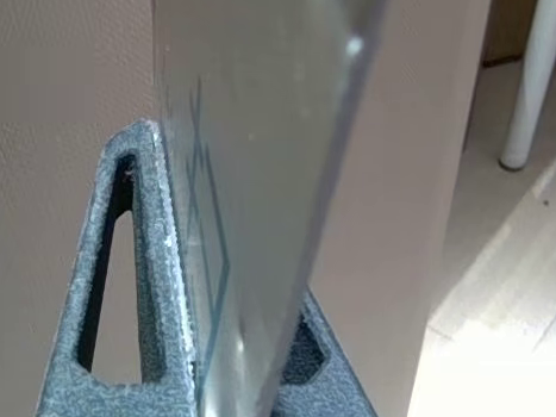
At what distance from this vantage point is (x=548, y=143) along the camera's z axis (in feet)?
4.57

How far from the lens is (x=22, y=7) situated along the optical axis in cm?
17.4

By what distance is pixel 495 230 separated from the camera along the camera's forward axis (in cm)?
127.9

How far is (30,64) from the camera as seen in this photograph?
0.605 feet

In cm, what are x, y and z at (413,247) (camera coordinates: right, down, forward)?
(6.9, 2.0, 44.1)

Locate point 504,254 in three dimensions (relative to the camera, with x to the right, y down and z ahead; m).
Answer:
(0.320, 0.065, 1.252)

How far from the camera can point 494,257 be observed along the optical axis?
1.25 m

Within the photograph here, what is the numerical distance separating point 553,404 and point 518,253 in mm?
234

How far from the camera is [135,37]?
0.679 ft

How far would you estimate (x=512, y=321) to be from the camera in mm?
1186

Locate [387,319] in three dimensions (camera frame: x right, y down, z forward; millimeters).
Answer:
(60, 63, 478)

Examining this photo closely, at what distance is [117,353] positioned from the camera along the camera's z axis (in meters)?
0.29

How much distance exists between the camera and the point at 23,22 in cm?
17.6
